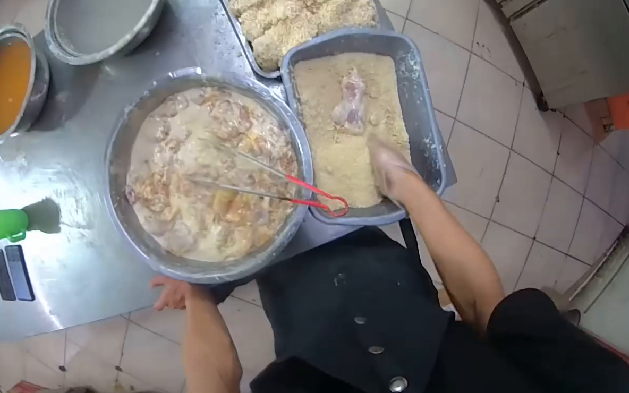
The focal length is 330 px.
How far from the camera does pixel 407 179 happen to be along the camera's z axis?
21.11 inches

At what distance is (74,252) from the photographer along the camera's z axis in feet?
2.170

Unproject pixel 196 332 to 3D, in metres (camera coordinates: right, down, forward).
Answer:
(-0.172, 0.209, 0.442)

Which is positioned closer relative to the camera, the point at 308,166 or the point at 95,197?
the point at 308,166

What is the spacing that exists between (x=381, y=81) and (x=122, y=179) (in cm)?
56.2

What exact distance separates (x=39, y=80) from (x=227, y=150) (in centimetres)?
57.3

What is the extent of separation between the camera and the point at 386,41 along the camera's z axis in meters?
0.559

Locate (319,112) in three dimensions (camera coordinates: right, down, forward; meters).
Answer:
(0.010, -0.159, 0.607)

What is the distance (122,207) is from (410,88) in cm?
60.7

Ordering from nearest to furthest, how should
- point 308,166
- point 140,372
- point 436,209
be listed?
point 436,209 < point 308,166 < point 140,372

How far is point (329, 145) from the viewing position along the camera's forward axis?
0.616 meters

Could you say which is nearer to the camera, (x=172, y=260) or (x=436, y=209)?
(x=436, y=209)

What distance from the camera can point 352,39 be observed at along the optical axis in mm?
543

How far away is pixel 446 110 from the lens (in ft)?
5.175

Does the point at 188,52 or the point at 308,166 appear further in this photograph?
the point at 188,52

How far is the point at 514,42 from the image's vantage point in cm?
160.2

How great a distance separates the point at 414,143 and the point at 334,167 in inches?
7.02

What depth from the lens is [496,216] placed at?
1.670 meters

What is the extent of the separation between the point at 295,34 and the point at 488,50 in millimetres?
1618

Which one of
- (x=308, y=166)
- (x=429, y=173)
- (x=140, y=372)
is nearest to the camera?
(x=308, y=166)

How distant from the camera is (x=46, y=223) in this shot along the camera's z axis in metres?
0.647

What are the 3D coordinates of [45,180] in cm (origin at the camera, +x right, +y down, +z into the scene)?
(-70.0, -2.7, 63.9)

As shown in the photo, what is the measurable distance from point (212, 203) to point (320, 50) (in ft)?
1.133
